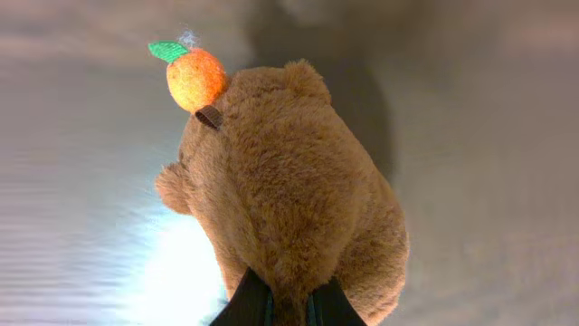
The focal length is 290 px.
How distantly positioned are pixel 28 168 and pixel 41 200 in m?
0.020

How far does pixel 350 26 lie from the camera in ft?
0.527

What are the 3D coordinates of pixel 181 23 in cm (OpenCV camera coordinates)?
(-5.8, -7.6, 16.0)

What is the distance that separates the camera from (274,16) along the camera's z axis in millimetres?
160

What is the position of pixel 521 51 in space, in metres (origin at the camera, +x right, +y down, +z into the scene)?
(0.132, -0.062, 0.163)

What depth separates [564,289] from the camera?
18.5cm

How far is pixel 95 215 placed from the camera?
0.580ft

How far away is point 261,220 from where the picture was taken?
78mm

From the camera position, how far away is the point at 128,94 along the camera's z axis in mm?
166

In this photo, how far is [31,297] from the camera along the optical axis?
185 millimetres

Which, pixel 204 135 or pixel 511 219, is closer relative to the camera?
pixel 204 135

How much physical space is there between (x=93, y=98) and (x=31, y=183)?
6.5 centimetres

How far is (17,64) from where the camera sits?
163mm

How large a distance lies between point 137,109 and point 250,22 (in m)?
0.080

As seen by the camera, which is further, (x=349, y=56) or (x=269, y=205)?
(x=349, y=56)

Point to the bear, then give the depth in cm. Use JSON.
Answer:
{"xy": [289, 200], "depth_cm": 8.0}

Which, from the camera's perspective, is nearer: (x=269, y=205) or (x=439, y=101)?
(x=269, y=205)

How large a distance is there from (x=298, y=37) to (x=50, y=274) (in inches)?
8.25
